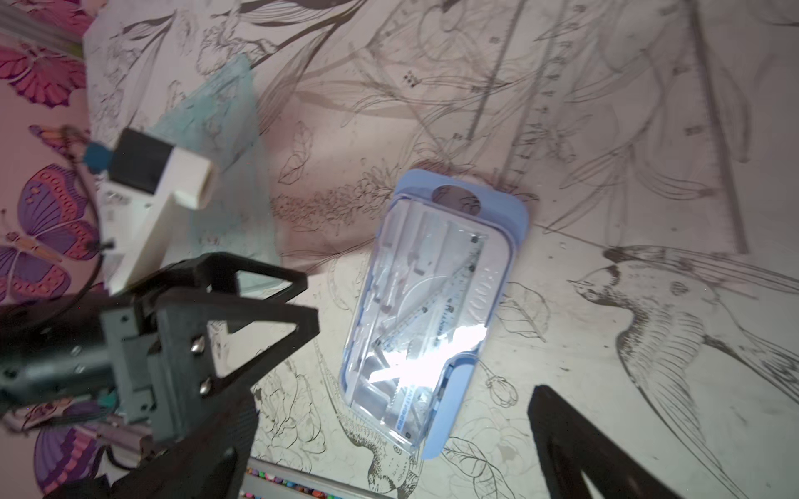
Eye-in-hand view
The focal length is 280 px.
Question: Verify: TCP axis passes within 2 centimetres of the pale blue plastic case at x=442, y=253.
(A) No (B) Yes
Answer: A

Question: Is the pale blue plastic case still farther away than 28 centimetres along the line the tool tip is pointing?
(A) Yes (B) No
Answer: B

